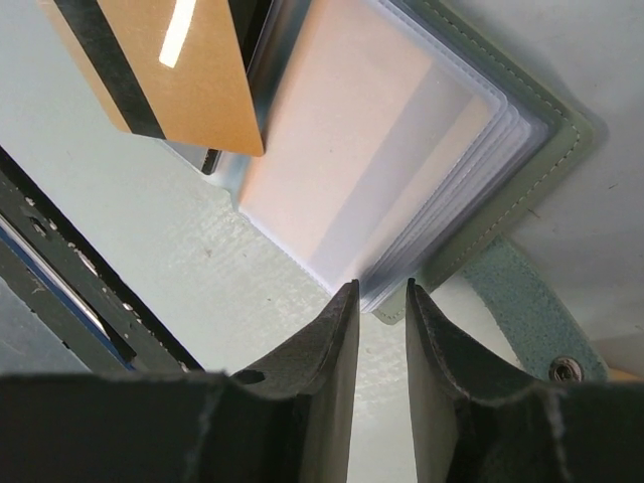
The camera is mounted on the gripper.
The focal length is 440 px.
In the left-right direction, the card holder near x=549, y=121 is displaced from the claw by 42 mm to the right.
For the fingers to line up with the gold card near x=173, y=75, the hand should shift 60 mm to the left.
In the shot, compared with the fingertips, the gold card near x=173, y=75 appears higher.
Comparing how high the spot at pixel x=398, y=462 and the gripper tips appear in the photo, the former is lower.
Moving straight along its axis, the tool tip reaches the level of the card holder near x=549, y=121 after 9 mm.
